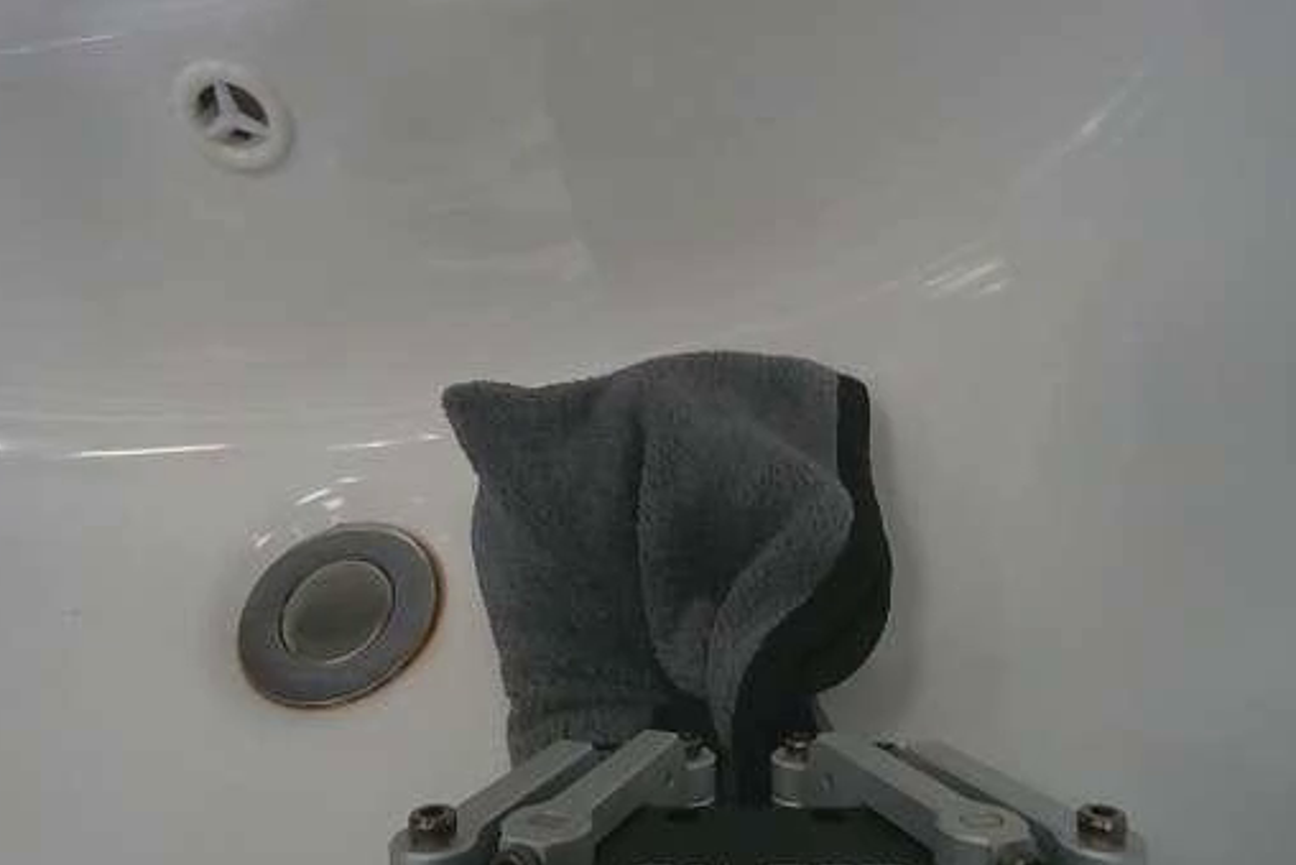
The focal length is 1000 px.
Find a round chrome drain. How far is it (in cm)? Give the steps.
Pixel: (340, 613)
Edge pixels: (239, 658), (434, 575)
Size in the image = sqrt((434 - 239)**2 + (658 - 575)**2) = 212 px
Actual size ~ 5.9 cm
Distance from the camera = focal length * actual size / size in the image = 1000 * 5.9 / 212 = 27.8 cm
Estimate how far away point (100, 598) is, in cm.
28.8
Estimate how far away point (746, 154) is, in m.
0.24
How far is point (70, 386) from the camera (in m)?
0.29
